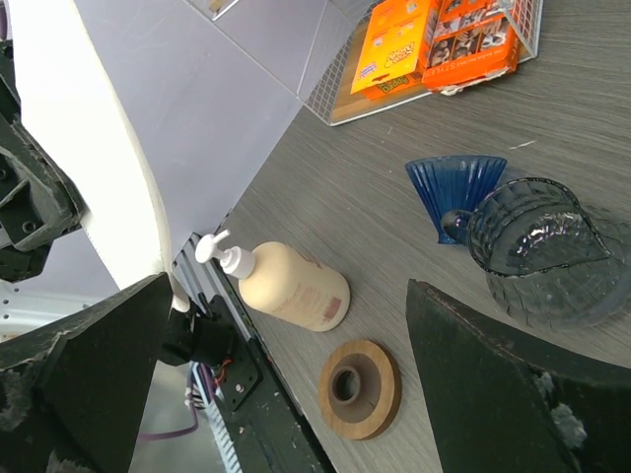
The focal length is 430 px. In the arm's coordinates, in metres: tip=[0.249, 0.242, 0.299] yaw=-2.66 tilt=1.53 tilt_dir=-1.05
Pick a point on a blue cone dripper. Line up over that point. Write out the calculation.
Blue cone dripper: pixel (455, 179)
Going straight down, the gripper lands at: (558, 422)
Gap right in the image ≈ 0.002 m
Gap up in the image ≈ 0.196 m
Image right, in the arm's axes = (cos(yaw), sin(yaw)) = (cos(-2.66), sin(-2.66)) = (-0.886, -0.463)
Image up, in the arm's axes = (-sin(yaw), cos(yaw)) = (0.463, -0.886)
Move = gap right × image right + gap up × image up = 0.002 × (-0.886, -0.463) + 0.196 × (0.463, -0.886) = (0.089, -0.175) m
Target = tip + move = (0.249, 0.242) + (0.089, -0.175) = (0.338, 0.067) m
Length of the move = √(0.089² + (-0.175)²) = 0.196 m
Already lined up (within 0.02 m)? 0.196 ≥ 0.02, so no
